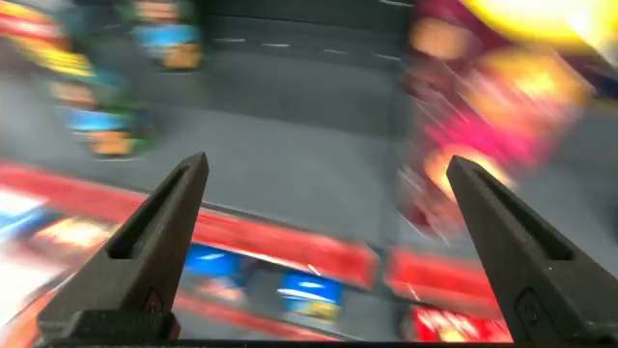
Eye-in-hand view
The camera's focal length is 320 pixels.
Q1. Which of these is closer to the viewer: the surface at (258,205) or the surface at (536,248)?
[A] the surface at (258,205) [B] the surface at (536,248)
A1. [B] the surface at (536,248)

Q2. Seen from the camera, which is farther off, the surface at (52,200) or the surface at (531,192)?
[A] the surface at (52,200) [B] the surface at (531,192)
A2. [A] the surface at (52,200)

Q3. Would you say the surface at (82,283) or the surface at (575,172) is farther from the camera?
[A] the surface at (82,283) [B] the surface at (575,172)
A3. [B] the surface at (575,172)

